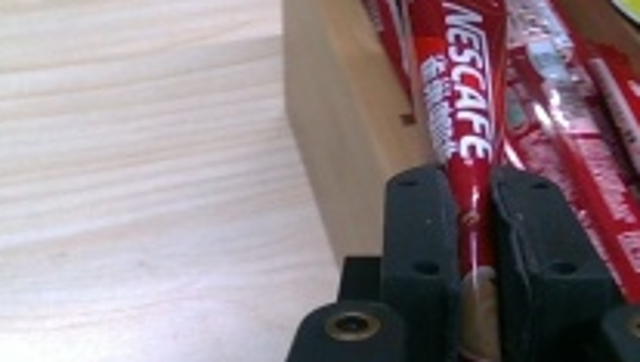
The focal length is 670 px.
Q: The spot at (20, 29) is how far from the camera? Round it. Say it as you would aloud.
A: twenty-seven centimetres
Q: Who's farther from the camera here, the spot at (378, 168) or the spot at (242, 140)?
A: the spot at (242, 140)
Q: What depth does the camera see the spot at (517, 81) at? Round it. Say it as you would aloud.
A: sixteen centimetres
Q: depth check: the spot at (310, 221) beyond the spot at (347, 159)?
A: yes
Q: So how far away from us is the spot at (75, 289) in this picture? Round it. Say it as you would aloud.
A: twenty-one centimetres
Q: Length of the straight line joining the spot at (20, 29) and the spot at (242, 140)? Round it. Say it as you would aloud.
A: ten centimetres
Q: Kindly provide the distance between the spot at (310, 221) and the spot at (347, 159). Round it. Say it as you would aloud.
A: six centimetres
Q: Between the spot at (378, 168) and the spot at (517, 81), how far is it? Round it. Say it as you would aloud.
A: five centimetres
